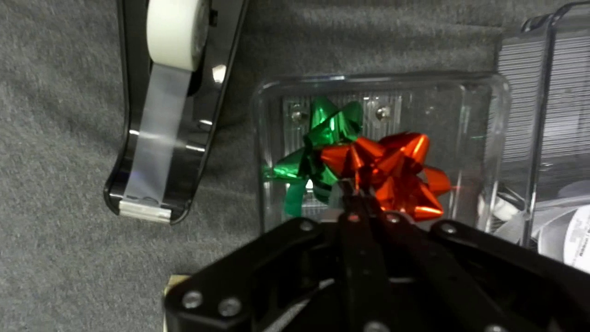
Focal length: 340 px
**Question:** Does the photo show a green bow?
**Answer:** yep

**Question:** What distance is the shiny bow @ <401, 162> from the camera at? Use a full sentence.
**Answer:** Relative to the camera, the shiny bow @ <401, 162> sits at a depth of 162 mm.

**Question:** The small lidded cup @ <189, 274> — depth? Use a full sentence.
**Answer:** I'd need a view that shows the small lidded cup, and this one doesn't.

